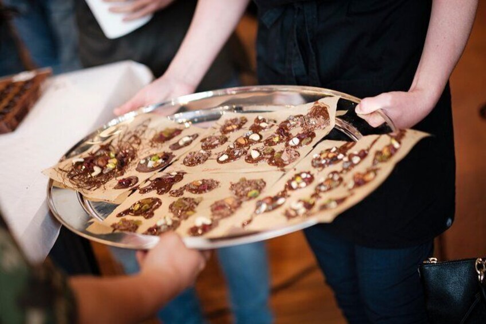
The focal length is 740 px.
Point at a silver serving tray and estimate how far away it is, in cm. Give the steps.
Pixel: (204, 117)
Opposite edges: (53, 211), (353, 97)
Apparent size = sqrt((353 - 53)^2 + (211 - 97)^2) = 321 px
Actual size: about 47.7 cm
Distance from the camera = focal length * actual size / apparent size = 740 * 47.7 / 321 = 110.0 cm
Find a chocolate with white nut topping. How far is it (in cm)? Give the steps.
Pixel: (142, 208)
Opposite edges: (116, 215), (161, 202)
Apparent size = sqrt((161 - 116)^2 + (215 - 202)^2) = 47 px
Actual size: about 6.3 cm
Distance from the camera = focal length * actual size / apparent size = 740 * 6.3 / 47 = 99.2 cm
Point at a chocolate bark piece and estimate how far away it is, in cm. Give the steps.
Pixel: (163, 183)
Opposite edges: (140, 192), (185, 173)
Apparent size = sqrt((185 - 140)^2 + (192 - 173)^2) = 49 px
Actual size: about 6.8 cm
Distance from the camera = focal length * actual size / apparent size = 740 * 6.8 / 49 = 102.7 cm
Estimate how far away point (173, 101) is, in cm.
119.4
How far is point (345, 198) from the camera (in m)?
0.876
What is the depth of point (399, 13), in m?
1.042
